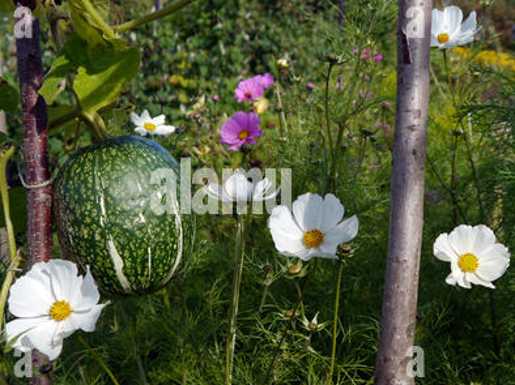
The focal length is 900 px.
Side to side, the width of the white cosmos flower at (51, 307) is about 7.4 cm.
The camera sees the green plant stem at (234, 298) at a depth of 98.9 cm.
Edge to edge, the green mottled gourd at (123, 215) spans 17.1 cm.
